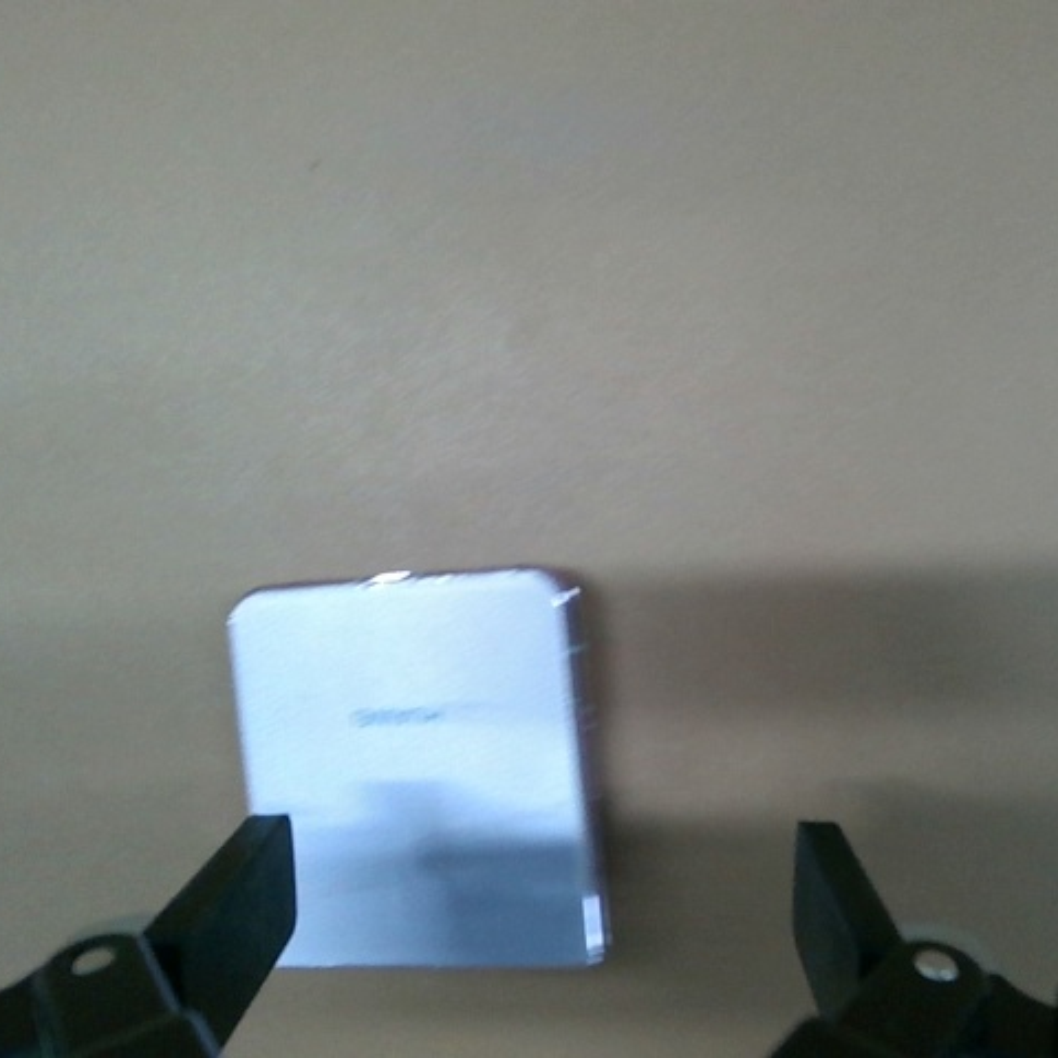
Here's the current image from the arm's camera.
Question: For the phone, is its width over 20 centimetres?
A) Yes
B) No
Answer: B

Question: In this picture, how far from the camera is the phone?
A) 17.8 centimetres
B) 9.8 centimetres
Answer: A

